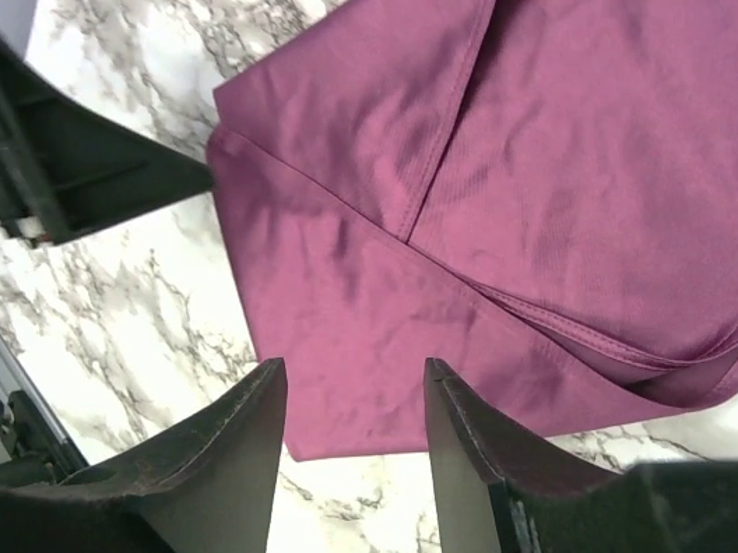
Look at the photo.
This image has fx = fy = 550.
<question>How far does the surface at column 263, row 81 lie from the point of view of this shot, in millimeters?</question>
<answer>333 mm</answer>
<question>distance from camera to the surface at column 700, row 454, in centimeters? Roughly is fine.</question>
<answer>22 cm</answer>
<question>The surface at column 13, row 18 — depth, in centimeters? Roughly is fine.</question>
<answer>52 cm</answer>
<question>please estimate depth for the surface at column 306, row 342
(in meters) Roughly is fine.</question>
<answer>0.32 m</answer>
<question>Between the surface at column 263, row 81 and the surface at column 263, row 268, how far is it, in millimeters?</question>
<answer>112 mm</answer>
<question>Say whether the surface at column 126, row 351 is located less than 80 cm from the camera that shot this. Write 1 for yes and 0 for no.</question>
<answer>1</answer>
